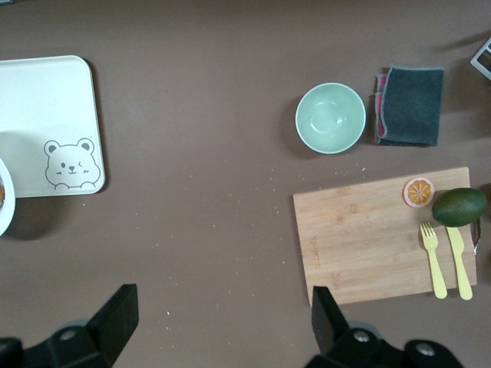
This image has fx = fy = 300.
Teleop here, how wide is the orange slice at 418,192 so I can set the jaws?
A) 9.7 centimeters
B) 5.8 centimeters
B
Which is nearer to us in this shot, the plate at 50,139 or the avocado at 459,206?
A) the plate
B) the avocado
B
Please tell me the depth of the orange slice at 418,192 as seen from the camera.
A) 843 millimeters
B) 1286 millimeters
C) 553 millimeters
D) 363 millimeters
C
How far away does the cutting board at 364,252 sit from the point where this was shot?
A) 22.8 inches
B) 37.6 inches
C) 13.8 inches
A
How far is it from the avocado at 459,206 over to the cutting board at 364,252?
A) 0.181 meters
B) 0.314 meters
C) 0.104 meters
A
